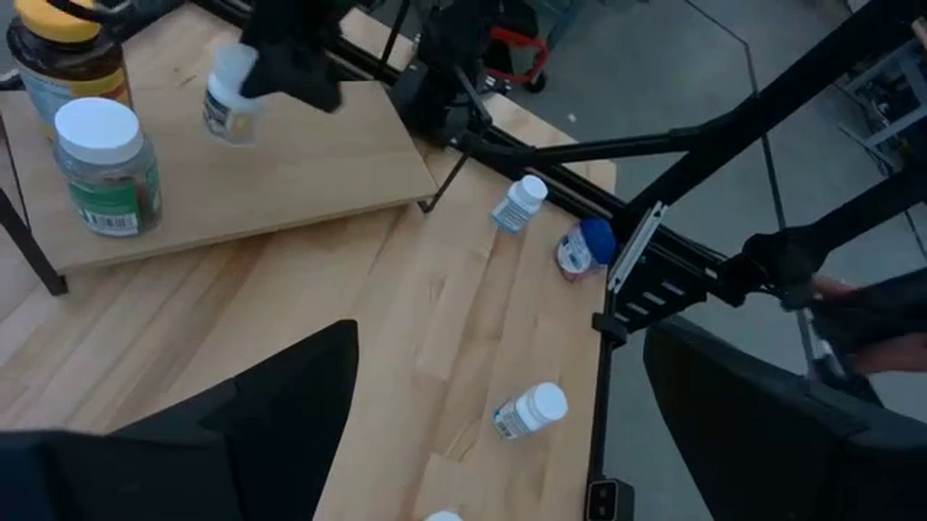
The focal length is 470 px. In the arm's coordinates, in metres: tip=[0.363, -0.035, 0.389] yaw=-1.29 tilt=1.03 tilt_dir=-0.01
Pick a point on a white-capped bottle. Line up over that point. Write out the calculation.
White-capped bottle: at (232, 94)
Where the gripper would land: below the image
Gap right in the image ≈ -0.135 m
Gap up in the image ≈ 0.316 m
Image right, in the arm's axes = (cos(yaw), sin(yaw)) = (cos(-1.29), sin(-1.29)) = (0.277, -0.961)
Image up, in the arm's axes = (-sin(yaw), cos(yaw)) = (0.961, 0.277)
Move = gap right * image right + gap up * image up = -0.135 * (0.277, -0.961) + 0.316 * (0.961, 0.277) = (0.266, 0.217) m
Target = tip + move = (0.363, -0.035) + (0.266, 0.217) = (0.629, 0.182) m
Distance to move = sqrt(0.266^2 + 0.217^2) = 0.343 m
Lined up to begin with (within 0.02 m)? 0.343 >= 0.02, so no
